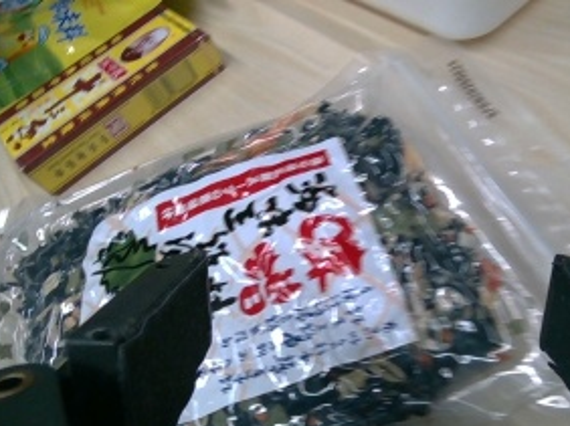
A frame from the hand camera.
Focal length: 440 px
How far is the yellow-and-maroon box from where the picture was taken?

226 mm.

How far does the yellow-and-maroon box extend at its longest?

116 mm.

